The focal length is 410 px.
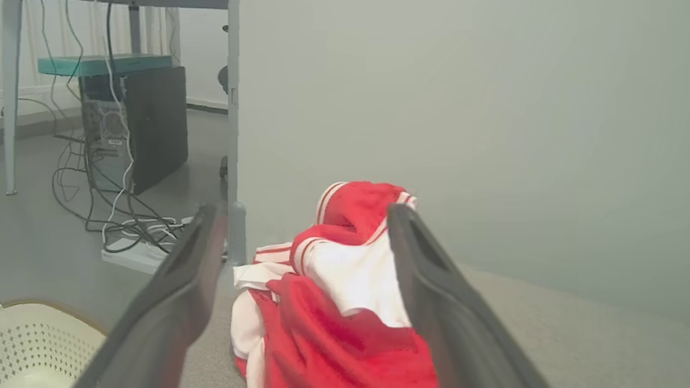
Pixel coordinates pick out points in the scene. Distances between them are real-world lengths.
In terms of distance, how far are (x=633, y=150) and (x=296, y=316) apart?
1.989ft

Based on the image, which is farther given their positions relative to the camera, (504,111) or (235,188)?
(235,188)

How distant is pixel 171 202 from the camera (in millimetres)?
1451

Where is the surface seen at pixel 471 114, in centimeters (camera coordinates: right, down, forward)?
(21.1, -13.3, 69.0)

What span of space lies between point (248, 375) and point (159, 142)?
151.0 centimetres

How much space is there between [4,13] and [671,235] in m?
1.744

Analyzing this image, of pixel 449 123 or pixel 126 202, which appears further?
pixel 126 202

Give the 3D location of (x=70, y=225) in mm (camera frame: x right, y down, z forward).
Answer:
(-857, 97, 1200)

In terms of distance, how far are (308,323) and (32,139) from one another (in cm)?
229.7

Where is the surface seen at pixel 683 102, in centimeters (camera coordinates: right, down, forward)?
(48.0, -13.0, 59.0)

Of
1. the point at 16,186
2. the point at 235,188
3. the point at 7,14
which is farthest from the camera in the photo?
the point at 16,186

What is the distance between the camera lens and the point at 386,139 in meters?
0.750

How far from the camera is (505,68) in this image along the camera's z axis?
65.3cm

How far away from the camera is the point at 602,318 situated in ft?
1.378

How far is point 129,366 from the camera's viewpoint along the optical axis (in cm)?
5.9

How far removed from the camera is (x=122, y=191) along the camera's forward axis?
1397 mm

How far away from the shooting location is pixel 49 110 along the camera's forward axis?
6.614ft

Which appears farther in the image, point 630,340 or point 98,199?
point 98,199

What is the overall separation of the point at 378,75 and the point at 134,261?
0.780 meters

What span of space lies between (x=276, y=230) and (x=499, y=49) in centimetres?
55.7

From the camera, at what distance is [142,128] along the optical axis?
142.1cm

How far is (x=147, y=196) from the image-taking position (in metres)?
1.487

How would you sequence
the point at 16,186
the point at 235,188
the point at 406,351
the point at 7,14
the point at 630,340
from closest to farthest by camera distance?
the point at 406,351 < the point at 630,340 < the point at 235,188 < the point at 7,14 < the point at 16,186
